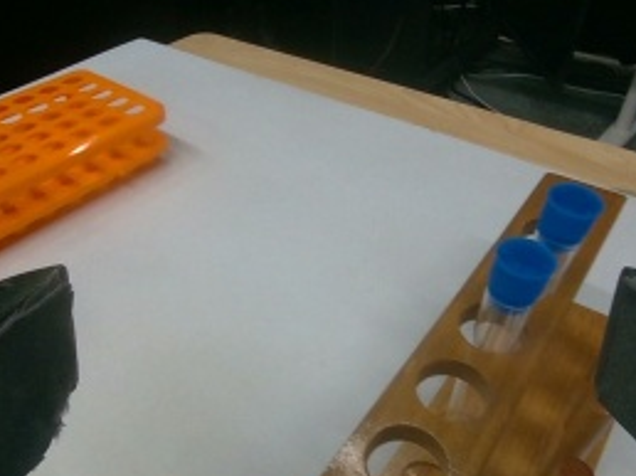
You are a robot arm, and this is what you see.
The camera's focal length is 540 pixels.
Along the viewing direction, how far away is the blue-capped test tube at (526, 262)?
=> 5.9 inches.
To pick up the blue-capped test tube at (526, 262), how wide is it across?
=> 0.5 inches.
